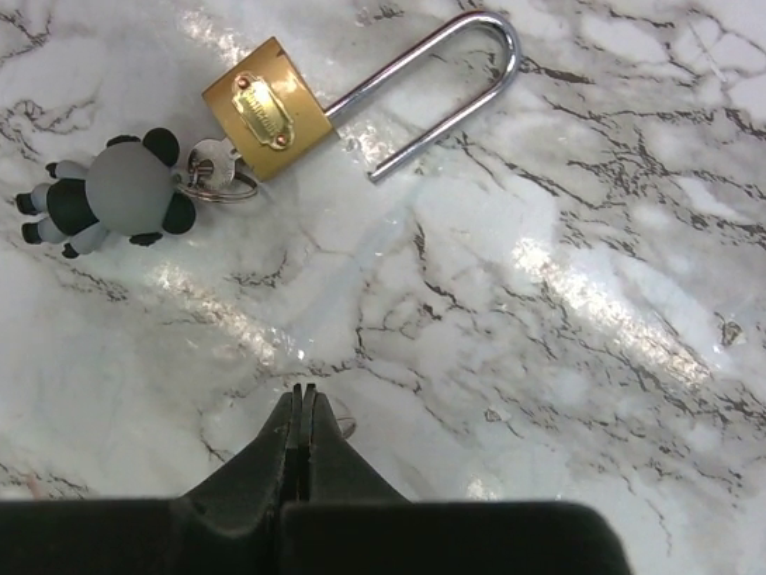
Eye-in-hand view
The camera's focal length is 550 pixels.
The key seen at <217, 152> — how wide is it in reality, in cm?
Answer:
1.4 cm.
